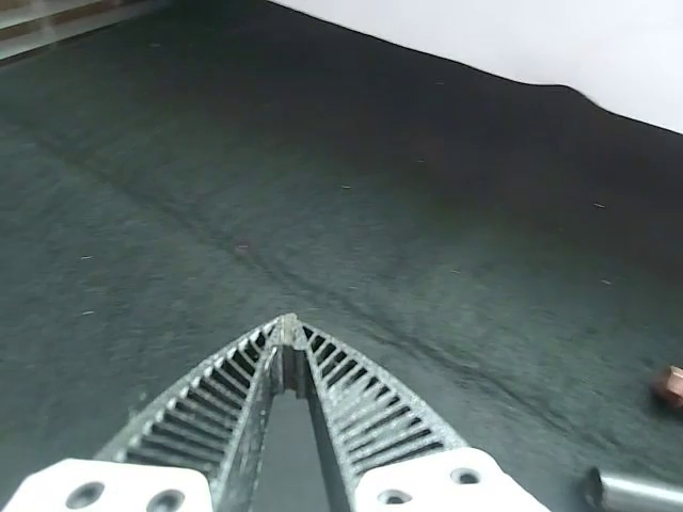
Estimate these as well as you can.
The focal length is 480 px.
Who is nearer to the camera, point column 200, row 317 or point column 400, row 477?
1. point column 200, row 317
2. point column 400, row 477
2. point column 400, row 477
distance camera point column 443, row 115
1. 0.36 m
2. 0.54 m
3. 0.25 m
1. 0.36 m
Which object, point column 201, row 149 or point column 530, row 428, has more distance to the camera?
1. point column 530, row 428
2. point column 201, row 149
2. point column 201, row 149
